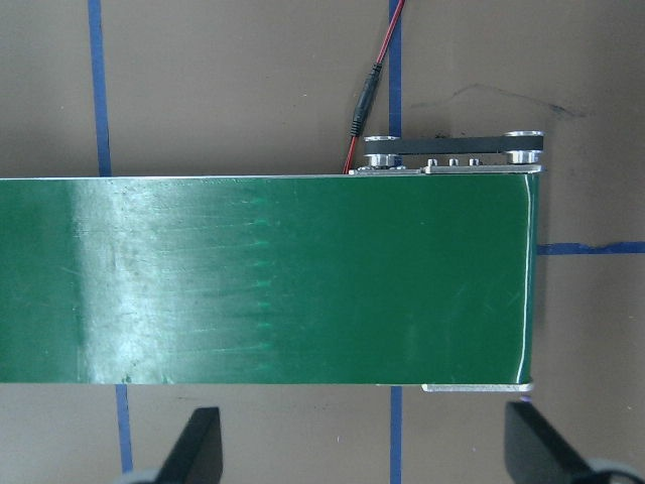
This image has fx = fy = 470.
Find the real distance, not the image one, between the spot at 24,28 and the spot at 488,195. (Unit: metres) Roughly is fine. 0.39 m
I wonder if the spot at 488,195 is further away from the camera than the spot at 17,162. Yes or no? no
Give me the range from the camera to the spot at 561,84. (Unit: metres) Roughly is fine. 0.37 m
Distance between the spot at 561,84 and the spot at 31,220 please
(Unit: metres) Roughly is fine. 0.42 m
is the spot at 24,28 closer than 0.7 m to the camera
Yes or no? yes
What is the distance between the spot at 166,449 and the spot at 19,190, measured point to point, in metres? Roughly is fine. 0.25 m
